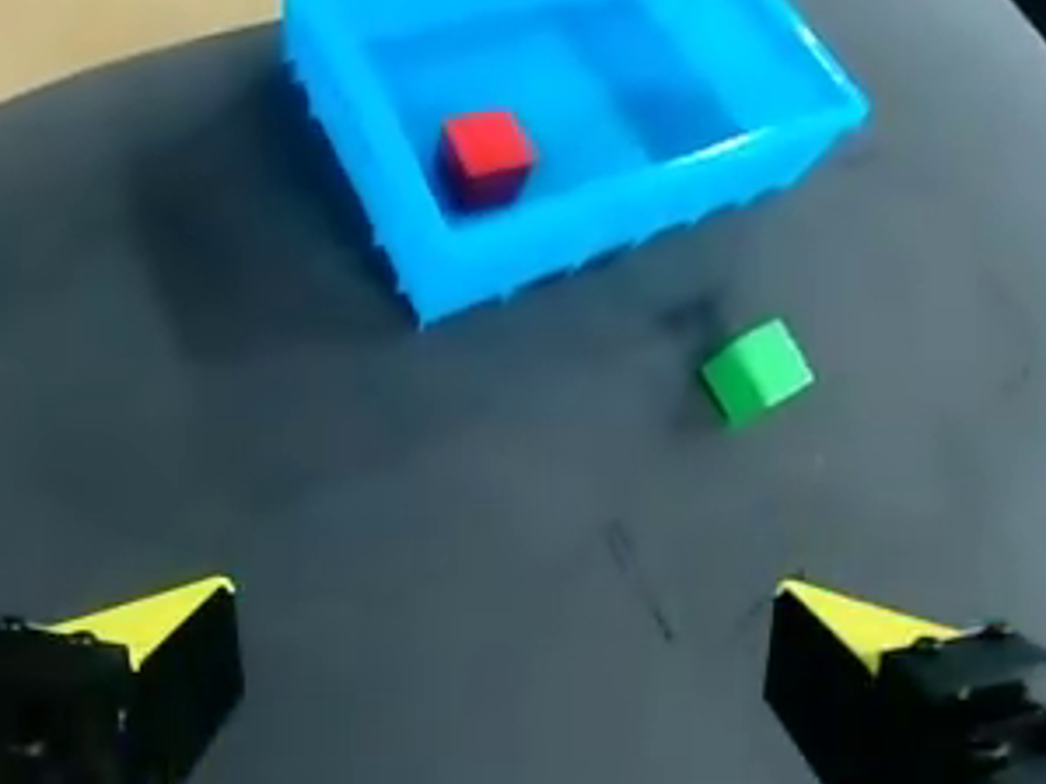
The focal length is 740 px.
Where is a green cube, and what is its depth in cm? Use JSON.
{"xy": [757, 372], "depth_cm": 27.9}
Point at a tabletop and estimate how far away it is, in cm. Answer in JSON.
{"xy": [54, 379], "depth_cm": 24.5}
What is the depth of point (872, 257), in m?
0.363
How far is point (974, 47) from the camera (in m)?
0.508
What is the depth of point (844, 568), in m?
0.283
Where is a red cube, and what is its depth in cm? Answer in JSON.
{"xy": [477, 152], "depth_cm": 28.8}
